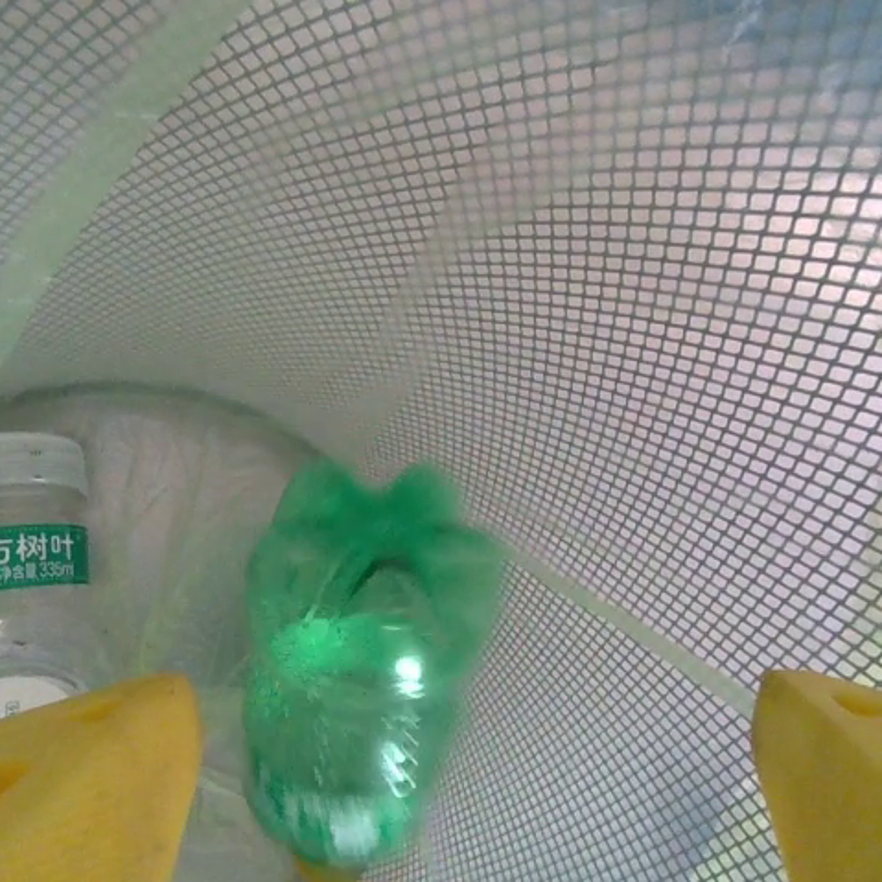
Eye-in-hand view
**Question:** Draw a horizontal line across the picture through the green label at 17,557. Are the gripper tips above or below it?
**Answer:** below

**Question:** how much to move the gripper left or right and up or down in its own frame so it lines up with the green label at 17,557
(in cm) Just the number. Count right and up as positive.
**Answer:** (-13.4, -5.1)

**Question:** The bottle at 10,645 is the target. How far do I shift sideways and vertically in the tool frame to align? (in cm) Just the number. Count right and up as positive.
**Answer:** (-12.8, -6.5)

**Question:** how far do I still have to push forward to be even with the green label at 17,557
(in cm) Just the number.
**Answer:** 10.6

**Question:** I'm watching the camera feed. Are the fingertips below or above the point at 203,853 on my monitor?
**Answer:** above

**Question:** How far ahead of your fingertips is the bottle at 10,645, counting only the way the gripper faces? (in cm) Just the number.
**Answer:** 8.4

